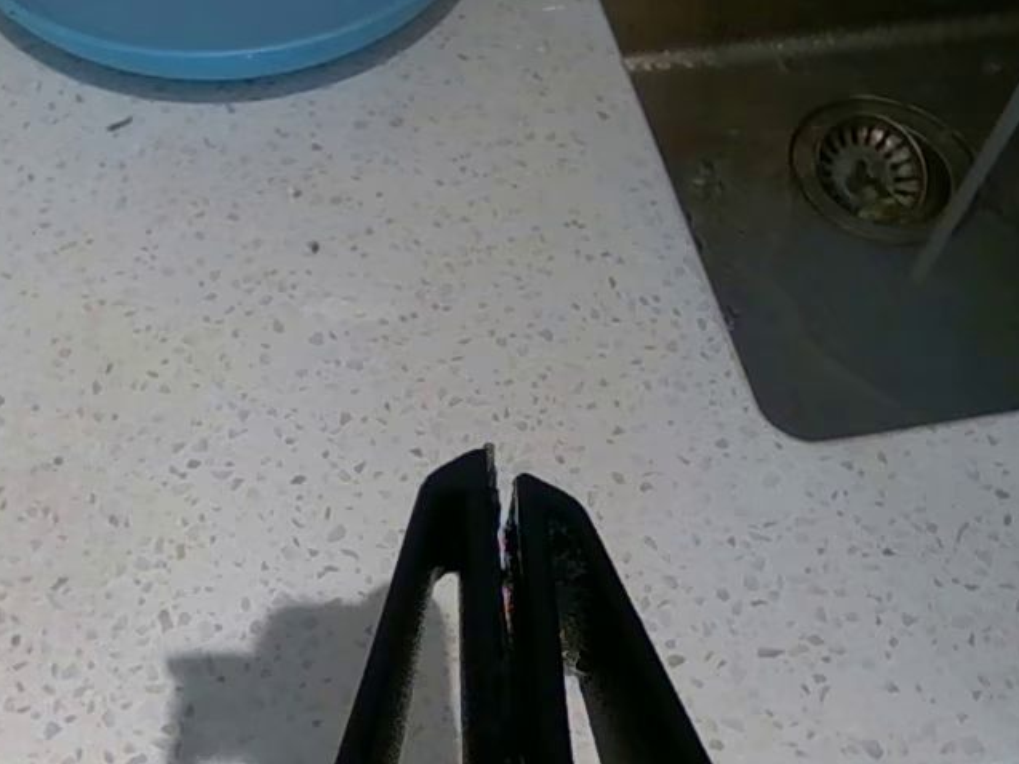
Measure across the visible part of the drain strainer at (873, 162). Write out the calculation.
Actual size ≈ 9.6 cm
Edge pixels: (804, 121), (944, 205)
Size in pixels = √((944 - 804)² + (205 - 121)²) = 163 px
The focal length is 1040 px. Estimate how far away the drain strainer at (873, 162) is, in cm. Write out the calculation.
Depth = focal length · actual size / size in pixels = 1040 · 9.6 / 163 = 61.3 cm
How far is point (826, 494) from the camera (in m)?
0.290
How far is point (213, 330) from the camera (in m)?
0.303
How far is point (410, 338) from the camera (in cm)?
30.6
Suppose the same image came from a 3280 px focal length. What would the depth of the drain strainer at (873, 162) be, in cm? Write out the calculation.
Depth = focal length · actual size / size in pixels = 3280 · 9.6 / 163 = 193.2 cm
